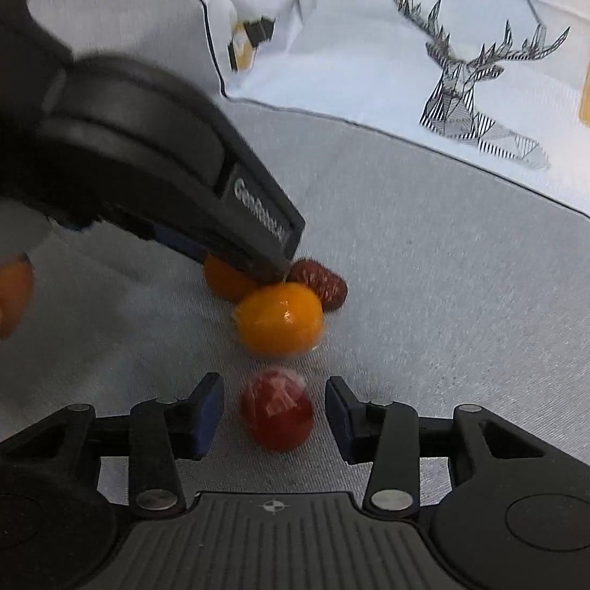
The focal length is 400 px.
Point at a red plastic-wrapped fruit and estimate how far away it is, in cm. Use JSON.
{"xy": [277, 412], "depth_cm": 15.3}
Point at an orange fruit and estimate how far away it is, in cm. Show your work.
Location: (280, 318)
Opposite edges: (237, 329), (322, 312)
Size in the image = √((322 − 237)² + (329 − 312)²) = 87 px
Actual size ≈ 4.0 cm
Distance = focal length × actual size / size in the image = 400 × 4.0 / 87 = 18.4 cm
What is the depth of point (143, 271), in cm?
22.9
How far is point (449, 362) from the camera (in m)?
0.188
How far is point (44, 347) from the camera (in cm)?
20.0
